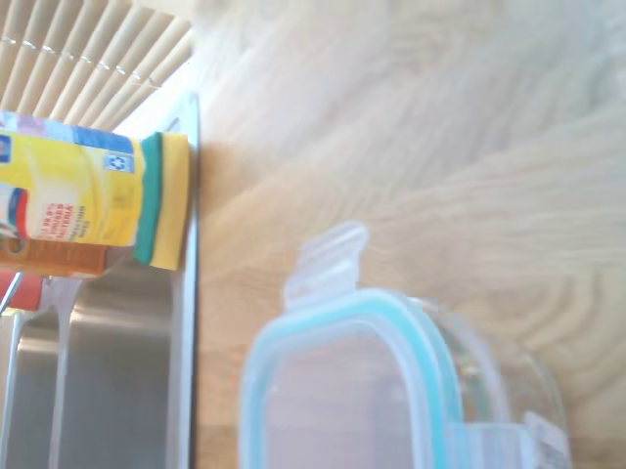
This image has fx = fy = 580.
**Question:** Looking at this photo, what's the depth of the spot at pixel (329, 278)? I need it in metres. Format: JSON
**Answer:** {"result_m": 0.307}

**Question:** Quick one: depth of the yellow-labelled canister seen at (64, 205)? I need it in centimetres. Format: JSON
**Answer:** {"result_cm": 49.0}

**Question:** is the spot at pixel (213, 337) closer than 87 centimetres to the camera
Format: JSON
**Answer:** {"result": true}

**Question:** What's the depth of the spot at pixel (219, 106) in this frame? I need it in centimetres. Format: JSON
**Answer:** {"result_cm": 43.8}

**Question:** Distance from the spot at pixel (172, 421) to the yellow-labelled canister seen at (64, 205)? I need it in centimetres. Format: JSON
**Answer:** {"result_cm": 20.0}

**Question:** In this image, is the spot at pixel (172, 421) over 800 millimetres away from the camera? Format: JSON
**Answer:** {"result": false}

